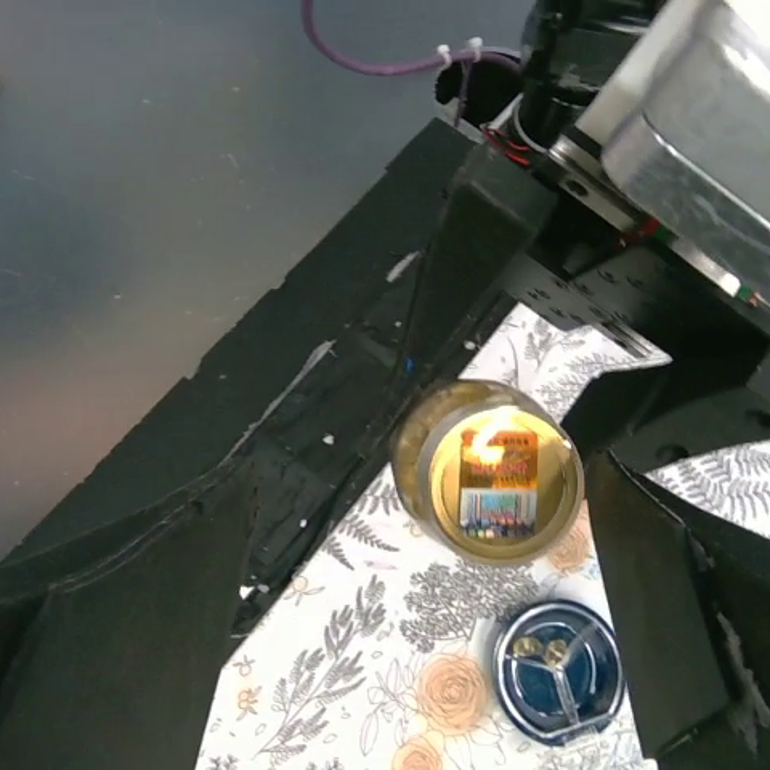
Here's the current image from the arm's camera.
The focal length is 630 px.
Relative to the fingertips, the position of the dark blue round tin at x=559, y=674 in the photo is lower.
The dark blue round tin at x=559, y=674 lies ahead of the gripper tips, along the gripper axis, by 22 millimeters.
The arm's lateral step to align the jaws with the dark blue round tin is 73 millimeters to the right.
